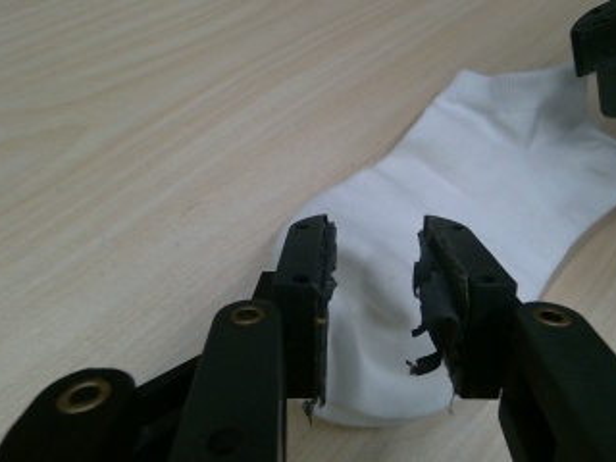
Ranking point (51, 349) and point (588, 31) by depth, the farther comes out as point (588, 31).
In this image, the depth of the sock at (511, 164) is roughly one hundred eighty-four millimetres.
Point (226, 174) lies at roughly one hundred seventy-two millimetres from the camera.
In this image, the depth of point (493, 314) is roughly sixty-seven millimetres.
